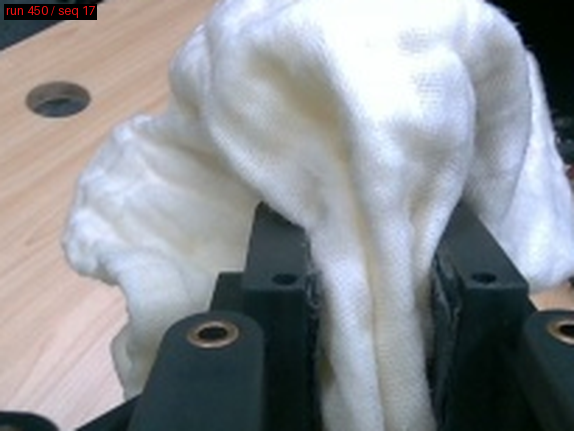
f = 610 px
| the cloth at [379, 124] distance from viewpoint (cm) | 8.8 |
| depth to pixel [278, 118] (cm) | 9.7 |
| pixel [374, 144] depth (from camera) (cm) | 8.7 |
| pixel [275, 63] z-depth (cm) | 9.6 |
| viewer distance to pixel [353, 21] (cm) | 9.3 |
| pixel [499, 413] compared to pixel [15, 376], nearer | pixel [499, 413] |
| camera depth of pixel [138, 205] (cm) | 11.3 |
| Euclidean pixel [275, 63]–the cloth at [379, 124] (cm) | 2.0 |
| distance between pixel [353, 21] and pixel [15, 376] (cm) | 31.0 |
